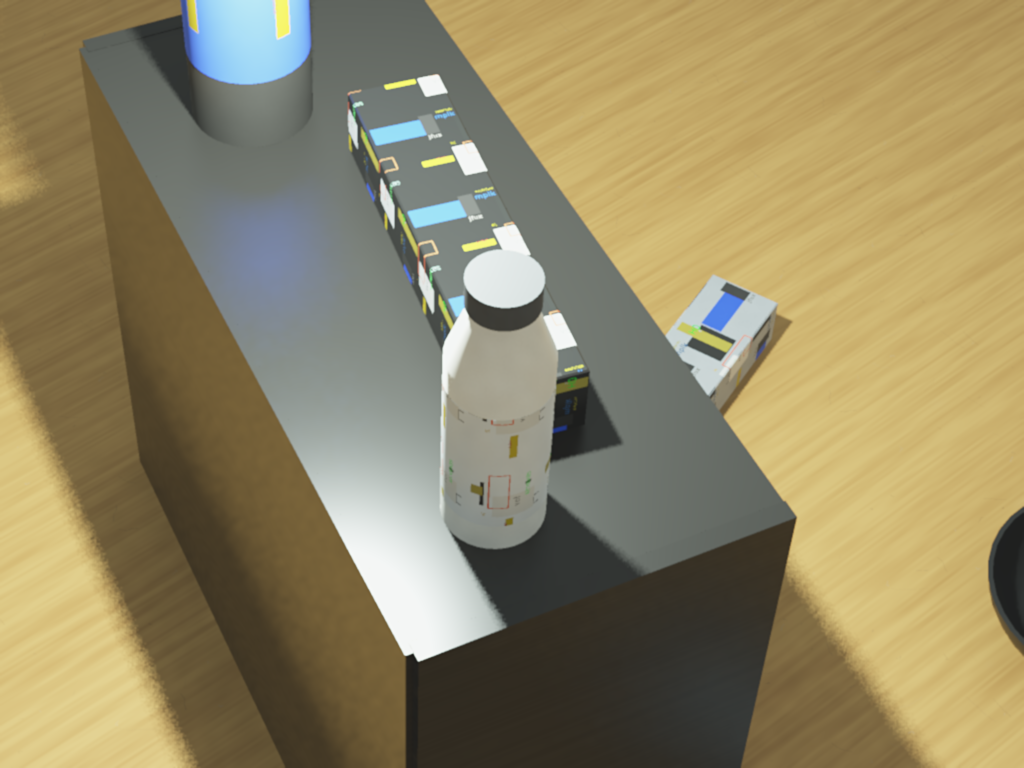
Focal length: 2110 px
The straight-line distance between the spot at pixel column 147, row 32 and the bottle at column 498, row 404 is 0.382 meters.
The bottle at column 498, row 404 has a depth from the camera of 0.802 meters.
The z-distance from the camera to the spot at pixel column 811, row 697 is 1.219 meters.
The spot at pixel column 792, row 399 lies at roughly 1.372 meters from the camera.
